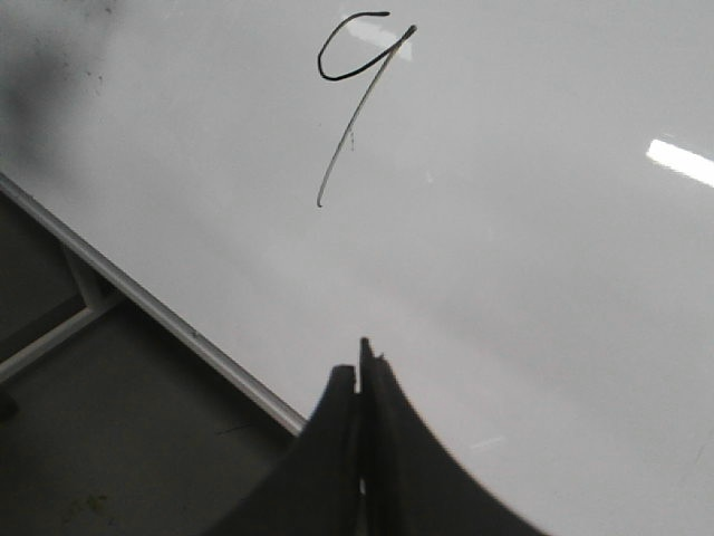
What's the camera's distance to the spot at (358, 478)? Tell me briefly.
In camera coordinates, the spot at (358, 478) has a depth of 8.4 centimeters.
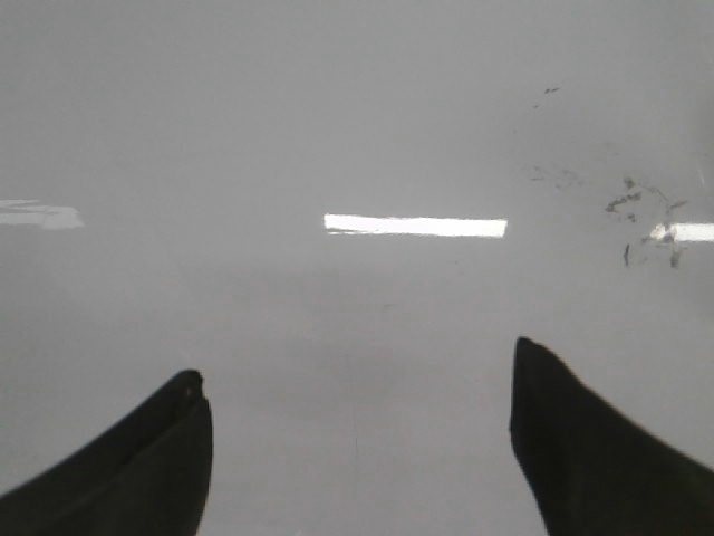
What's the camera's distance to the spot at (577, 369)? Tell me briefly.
In camera coordinates, the spot at (577, 369) has a depth of 36.7 centimeters.
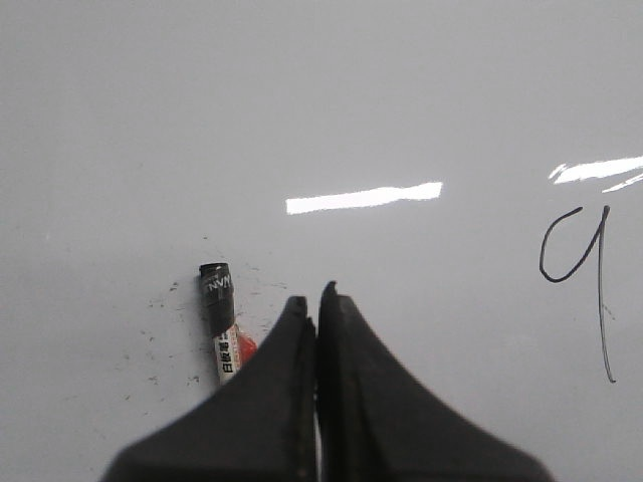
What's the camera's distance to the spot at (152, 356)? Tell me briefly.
In camera coordinates, the spot at (152, 356) has a depth of 35.7 centimeters.
